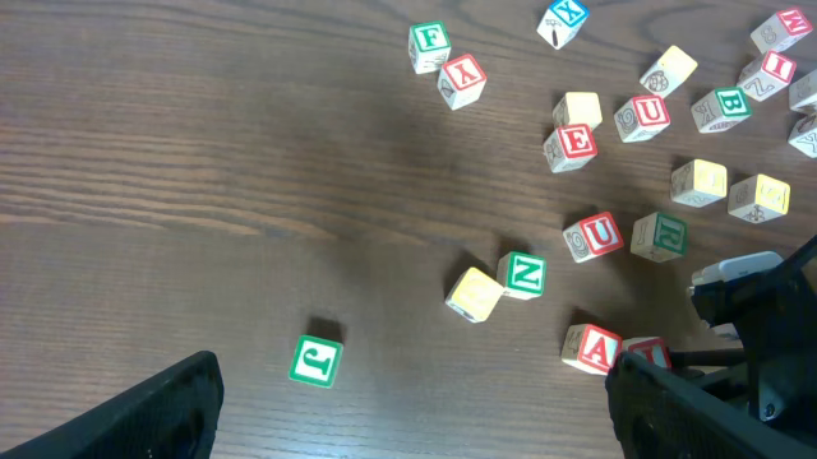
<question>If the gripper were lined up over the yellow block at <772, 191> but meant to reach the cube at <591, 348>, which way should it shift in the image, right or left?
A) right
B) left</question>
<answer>B</answer>
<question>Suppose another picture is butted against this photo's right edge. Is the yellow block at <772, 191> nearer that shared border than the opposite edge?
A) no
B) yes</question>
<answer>B</answer>
